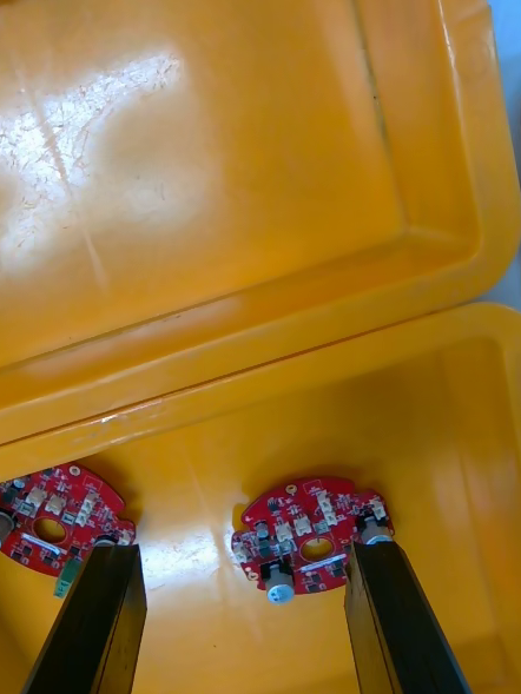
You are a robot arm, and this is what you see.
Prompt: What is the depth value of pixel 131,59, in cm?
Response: 20.3 cm

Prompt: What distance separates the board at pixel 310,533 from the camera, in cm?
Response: 26.3 cm

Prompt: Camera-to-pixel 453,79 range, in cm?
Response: 15.2 cm

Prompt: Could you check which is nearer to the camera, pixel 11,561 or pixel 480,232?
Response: pixel 480,232

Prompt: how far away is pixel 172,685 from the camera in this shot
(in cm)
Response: 31.0 cm

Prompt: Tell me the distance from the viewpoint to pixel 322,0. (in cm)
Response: 19.9 cm

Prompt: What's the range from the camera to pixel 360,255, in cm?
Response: 22.6 cm

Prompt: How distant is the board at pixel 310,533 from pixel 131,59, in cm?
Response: 25.7 cm

